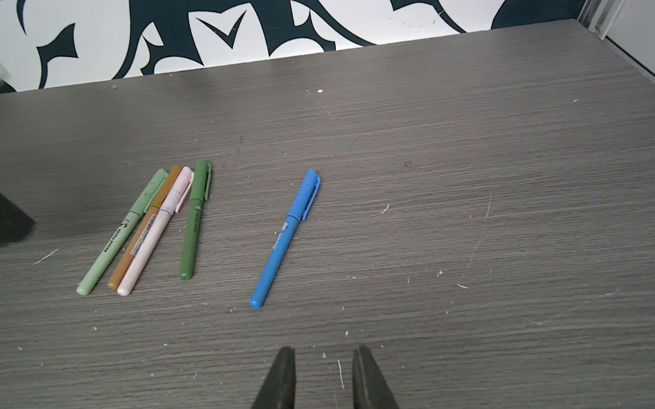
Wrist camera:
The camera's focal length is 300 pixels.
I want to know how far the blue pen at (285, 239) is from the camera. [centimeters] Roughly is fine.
27 centimeters
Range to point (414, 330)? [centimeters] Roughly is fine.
22 centimeters
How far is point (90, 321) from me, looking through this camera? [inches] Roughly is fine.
10 inches
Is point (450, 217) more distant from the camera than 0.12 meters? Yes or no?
yes
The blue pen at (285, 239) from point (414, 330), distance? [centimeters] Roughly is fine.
13 centimeters
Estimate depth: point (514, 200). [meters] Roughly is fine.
0.28 meters
